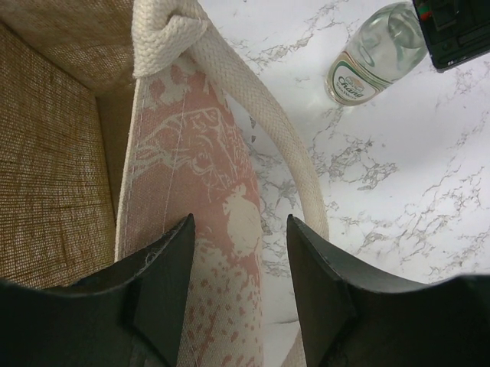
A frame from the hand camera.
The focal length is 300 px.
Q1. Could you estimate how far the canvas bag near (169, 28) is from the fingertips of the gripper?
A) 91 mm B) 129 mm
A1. A

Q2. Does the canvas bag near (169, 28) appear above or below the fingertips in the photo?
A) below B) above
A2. B

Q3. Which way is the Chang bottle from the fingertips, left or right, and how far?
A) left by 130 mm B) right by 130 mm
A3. B

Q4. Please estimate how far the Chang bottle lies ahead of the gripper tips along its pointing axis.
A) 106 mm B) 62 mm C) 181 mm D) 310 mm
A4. C

